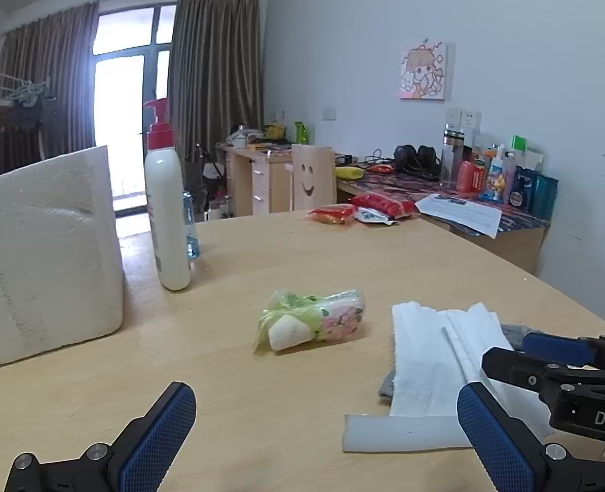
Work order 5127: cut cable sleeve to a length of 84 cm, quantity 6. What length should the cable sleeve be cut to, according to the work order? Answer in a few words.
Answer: 84 cm
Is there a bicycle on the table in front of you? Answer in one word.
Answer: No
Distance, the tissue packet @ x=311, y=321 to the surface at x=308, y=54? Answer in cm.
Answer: 258.6 centimetres
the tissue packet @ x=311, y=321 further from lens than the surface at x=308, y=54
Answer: no
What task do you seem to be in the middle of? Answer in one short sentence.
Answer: I seem to be getting ready to pick up or tidy items on a wooden table.
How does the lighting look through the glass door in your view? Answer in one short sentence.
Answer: The daylight there is so bright that it looks washed out.
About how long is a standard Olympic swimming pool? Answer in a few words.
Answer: 50 metres
